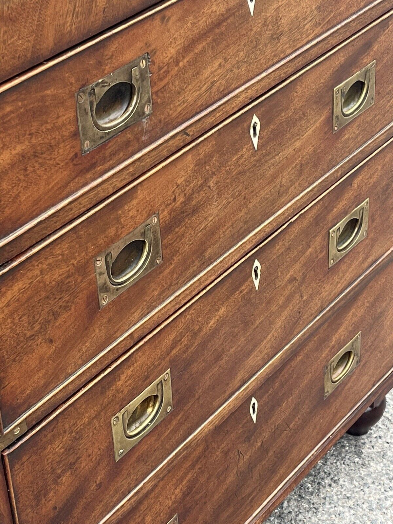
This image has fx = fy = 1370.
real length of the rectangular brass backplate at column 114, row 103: 0.10 m
